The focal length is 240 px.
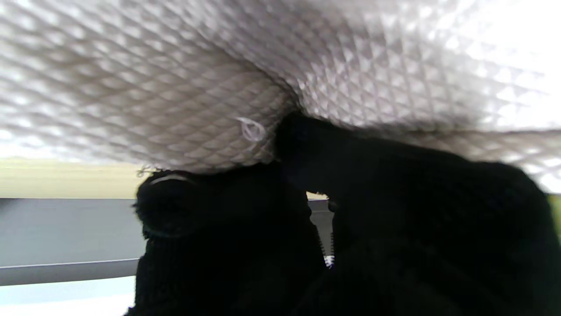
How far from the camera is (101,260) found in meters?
0.41

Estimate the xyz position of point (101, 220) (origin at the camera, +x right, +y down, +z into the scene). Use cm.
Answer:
(-33.0, 11.7, 43.1)

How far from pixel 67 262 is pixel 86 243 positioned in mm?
37

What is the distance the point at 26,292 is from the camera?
36.4cm

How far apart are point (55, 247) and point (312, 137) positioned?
542 millimetres

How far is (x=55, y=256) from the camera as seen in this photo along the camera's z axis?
400 millimetres

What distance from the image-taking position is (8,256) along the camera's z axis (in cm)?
38.9

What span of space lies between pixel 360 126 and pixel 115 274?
506mm

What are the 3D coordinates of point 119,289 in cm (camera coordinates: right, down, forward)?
(-27.0, 21.9, 39.1)

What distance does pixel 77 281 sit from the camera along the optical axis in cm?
38.5

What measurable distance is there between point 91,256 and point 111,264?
37 millimetres

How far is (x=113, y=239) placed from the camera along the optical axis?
1.402 feet

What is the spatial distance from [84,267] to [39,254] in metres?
0.08

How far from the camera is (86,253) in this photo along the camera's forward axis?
1.352 ft

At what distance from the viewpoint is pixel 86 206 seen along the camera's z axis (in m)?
0.43

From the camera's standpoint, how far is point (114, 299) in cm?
38.4

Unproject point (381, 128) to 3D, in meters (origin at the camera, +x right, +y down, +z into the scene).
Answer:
(0.030, -0.008, 0.072)
